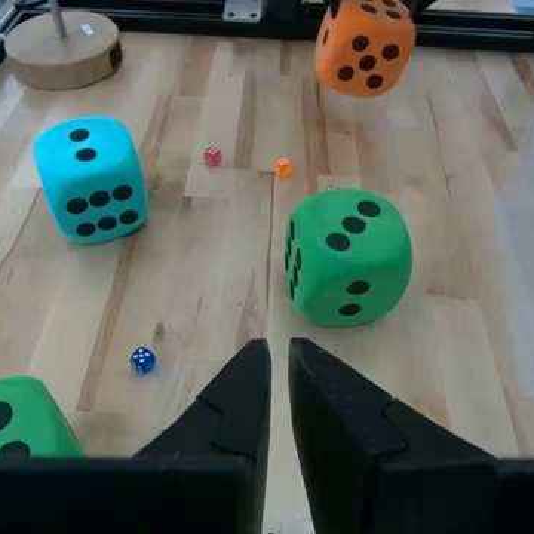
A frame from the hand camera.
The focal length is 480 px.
How far left/right, up/down and in/out from the fingertips is the orange-red die seen at x=367, y=36?
A) 112 mm right, 110 mm down and 409 mm forward
B) 112 mm left, 110 mm up and 409 mm forward
C) 112 mm left, 110 mm down and 409 mm forward
D) 112 mm right, 110 mm up and 409 mm forward
-> D)
How far ahead, along the approach direction, is the teal die seen at x=86, y=155 from the gripper fingers?
A) 298 mm
B) 148 mm
-> A)
How much lateral travel brings the tool tip in line with the teal die seen at x=86, y=155?
A) 133 mm right
B) 133 mm left
-> B)
How far does the arm still need to advance before the fingertips are even with the bright green die seen at x=346, y=230?
A) 492 mm
B) 231 mm
-> B)
